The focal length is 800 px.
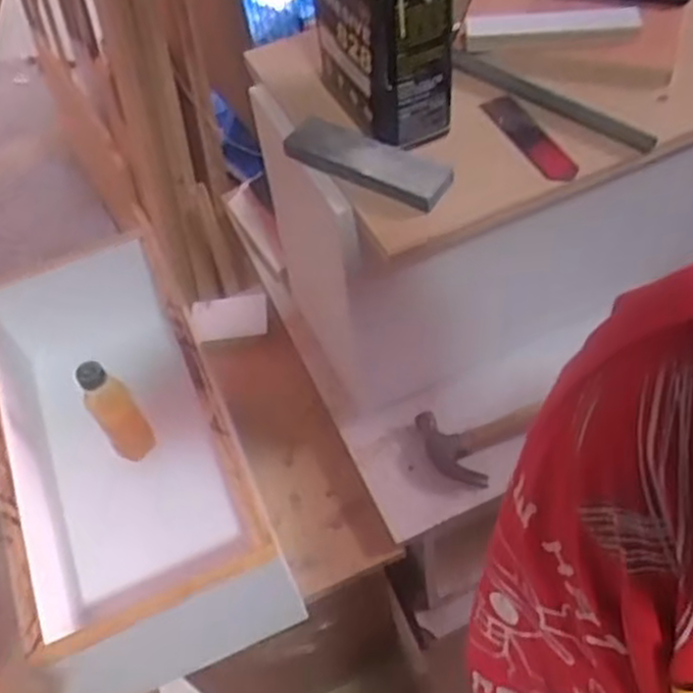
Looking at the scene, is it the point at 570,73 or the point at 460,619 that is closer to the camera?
the point at 570,73

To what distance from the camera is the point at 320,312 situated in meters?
1.056

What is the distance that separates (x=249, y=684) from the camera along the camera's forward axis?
3.942 feet

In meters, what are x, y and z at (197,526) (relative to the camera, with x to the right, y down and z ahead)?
(-0.193, 0.232, 1.047)

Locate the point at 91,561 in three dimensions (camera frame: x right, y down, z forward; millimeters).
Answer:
(-309, 261, 985)

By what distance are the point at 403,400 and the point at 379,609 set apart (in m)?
0.373

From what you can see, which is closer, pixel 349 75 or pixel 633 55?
pixel 349 75

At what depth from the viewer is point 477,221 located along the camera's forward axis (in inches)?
32.15

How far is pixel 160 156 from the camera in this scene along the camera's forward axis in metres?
1.629

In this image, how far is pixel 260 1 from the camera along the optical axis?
2.601m

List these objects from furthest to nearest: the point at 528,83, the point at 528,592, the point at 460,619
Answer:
the point at 460,619 → the point at 528,83 → the point at 528,592

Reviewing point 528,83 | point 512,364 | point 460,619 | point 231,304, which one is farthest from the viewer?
point 460,619

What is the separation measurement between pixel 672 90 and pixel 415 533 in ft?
2.097

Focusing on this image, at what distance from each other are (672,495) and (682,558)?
0.72 inches

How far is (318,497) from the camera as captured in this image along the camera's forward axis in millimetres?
1132

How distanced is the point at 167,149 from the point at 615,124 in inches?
39.22

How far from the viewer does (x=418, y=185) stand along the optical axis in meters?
0.812

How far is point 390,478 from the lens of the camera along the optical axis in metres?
1.127

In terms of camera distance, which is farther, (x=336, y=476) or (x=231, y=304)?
(x=231, y=304)

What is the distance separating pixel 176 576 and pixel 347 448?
1.058 ft

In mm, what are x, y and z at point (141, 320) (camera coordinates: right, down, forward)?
(-288, -36, 1141)

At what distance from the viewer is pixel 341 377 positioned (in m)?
1.117

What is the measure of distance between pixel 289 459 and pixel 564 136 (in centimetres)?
57.7
